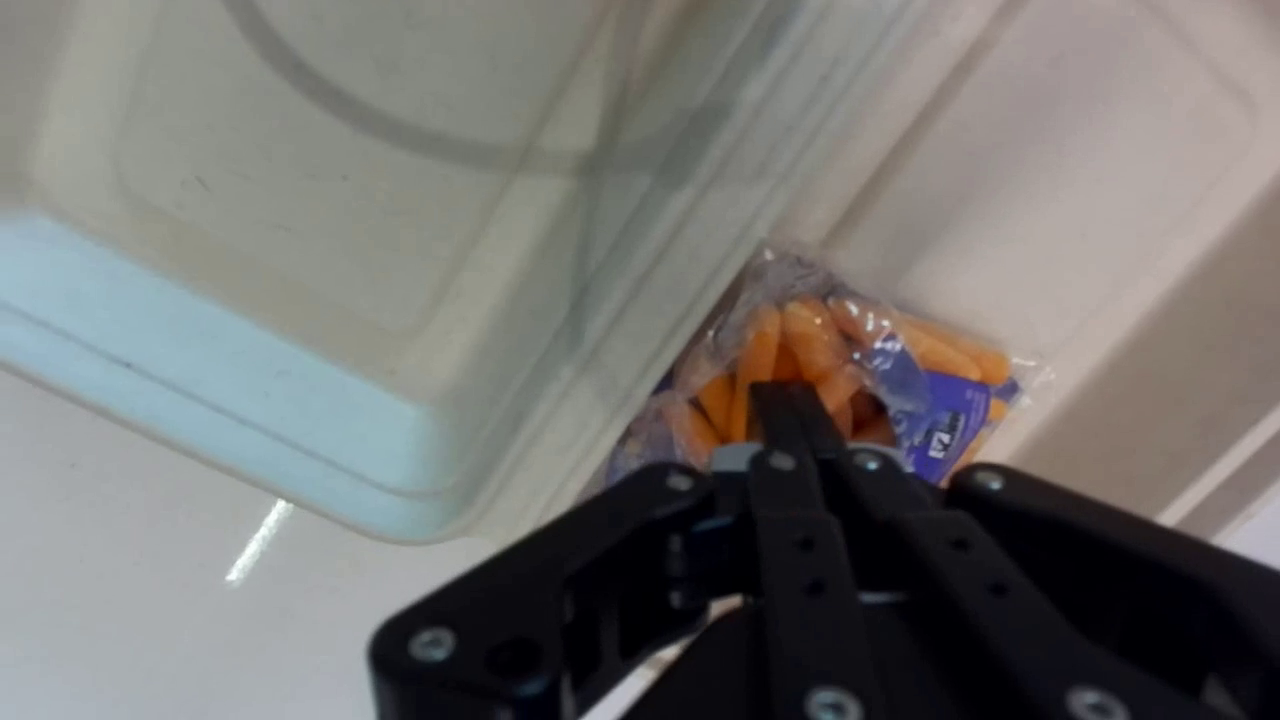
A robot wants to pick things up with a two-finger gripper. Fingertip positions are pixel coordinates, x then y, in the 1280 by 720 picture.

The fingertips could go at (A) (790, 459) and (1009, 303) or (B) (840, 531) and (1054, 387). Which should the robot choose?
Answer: A

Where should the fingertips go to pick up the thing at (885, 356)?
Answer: [[800, 429], [996, 351]]

